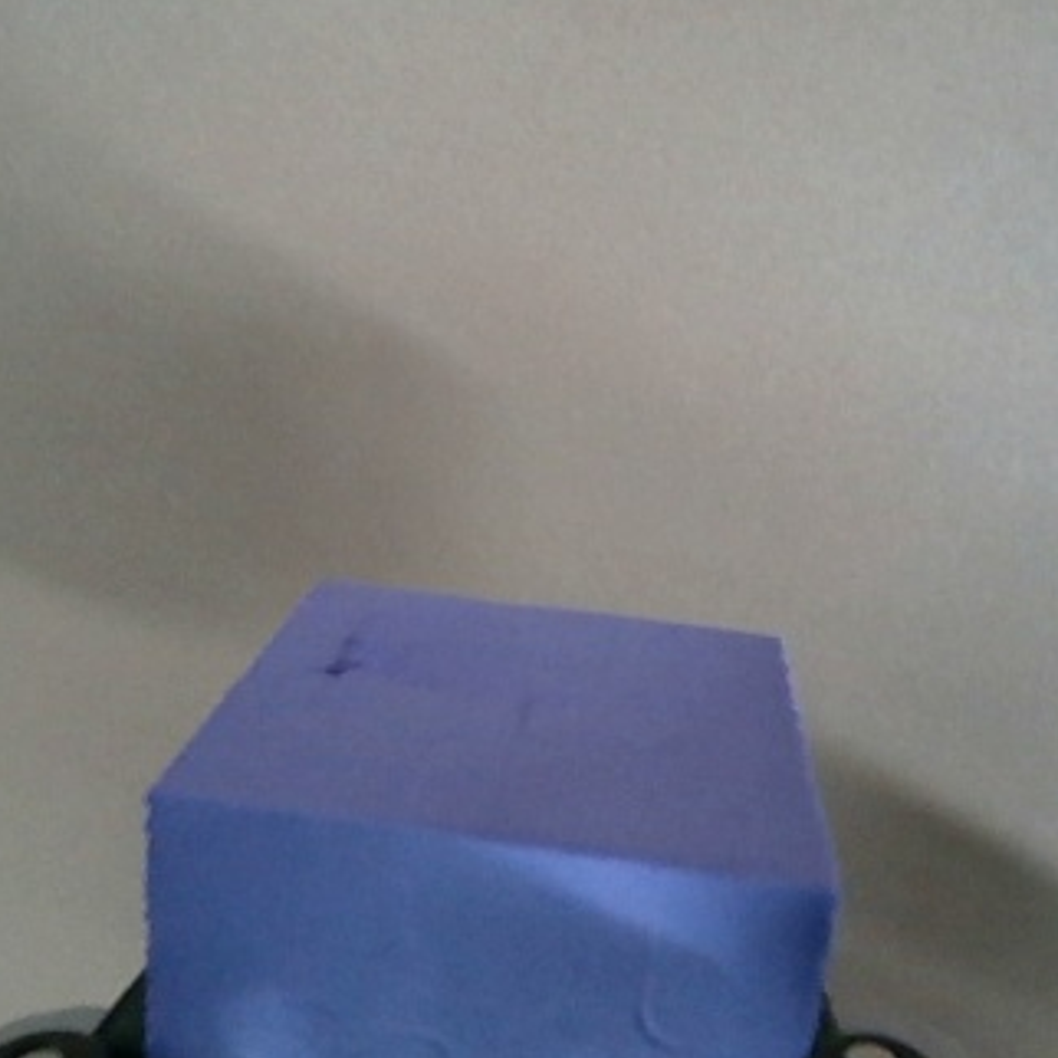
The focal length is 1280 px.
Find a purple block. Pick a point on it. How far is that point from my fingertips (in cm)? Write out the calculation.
Where the fingertips would meet: at (492, 988), depth ≈ 16.4 cm
Purple block: at (491, 885), depth ≈ 10.5 cm
Forward = object depth - fingertip depth = 10.5 - 16.4 = -5.9 cm
Right of the fingertips ≈ 0.4 cm
Down from the fingertips ≈ -3.1 cm
Straight-line distance = sqrt(forward^2 + right^2 + down^2) = sqrt((-5.9)^2 + 0.4^2 + (-3.1)^2) = 6.7 cm
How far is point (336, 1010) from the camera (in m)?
0.11
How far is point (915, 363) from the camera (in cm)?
24.9
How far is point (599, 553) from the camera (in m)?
0.26
